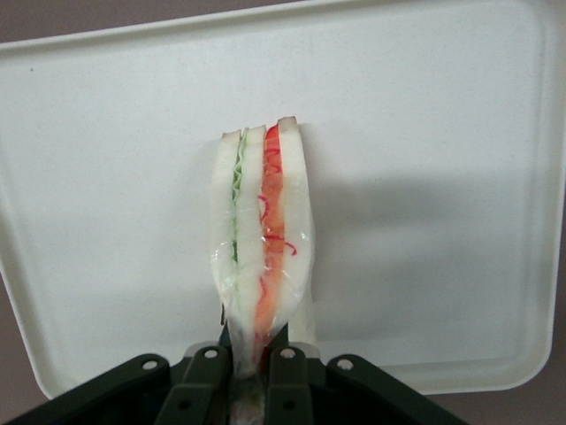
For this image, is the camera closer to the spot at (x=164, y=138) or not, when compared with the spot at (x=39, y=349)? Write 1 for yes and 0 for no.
1

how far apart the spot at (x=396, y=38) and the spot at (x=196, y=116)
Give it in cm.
13.1cm

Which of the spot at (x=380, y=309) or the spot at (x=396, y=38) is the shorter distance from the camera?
The spot at (x=396, y=38)

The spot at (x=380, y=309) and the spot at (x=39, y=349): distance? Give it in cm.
26.2cm

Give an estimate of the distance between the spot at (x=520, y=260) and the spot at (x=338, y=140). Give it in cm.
15.0cm

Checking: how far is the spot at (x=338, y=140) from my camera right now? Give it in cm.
21.9cm

